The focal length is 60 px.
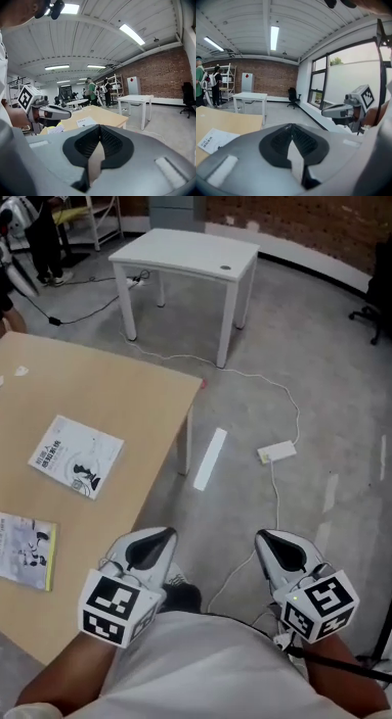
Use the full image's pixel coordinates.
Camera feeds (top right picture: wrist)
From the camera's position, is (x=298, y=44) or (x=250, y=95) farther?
(x=298, y=44)

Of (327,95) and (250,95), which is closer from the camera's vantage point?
(250,95)

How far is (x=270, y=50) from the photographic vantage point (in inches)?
86.46

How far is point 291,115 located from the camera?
7.263 ft

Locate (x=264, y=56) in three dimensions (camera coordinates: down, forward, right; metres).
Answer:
(-2.110, 2.302, -1.511)

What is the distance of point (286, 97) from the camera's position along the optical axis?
3579 mm

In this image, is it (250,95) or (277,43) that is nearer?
(250,95)

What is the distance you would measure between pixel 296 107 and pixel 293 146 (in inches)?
85.65

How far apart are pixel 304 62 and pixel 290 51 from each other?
928 millimetres

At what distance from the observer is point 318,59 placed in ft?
7.075

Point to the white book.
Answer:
(217, 138)

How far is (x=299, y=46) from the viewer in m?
1.879

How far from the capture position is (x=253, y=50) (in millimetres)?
2038

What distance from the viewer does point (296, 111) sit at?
8.552 ft

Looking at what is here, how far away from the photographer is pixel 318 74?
7.379 ft

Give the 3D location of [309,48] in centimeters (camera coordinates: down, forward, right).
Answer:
(-210.2, 197.3, 67.9)

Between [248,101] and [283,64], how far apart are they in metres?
2.768

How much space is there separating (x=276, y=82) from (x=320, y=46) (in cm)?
271.6
